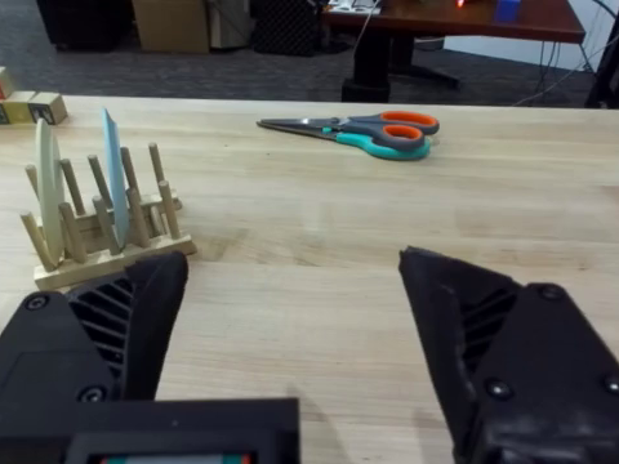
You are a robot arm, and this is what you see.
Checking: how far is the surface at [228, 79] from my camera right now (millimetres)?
Approx. 2870 mm
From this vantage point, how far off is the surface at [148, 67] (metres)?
Approx. 2.997 m
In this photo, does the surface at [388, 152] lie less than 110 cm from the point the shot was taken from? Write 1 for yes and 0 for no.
1
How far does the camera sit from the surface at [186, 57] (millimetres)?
Approx. 3138 mm
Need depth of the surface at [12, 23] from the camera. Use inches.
Approx. 143.8 in
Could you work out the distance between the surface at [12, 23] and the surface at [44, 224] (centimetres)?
Approx. 431.8 cm
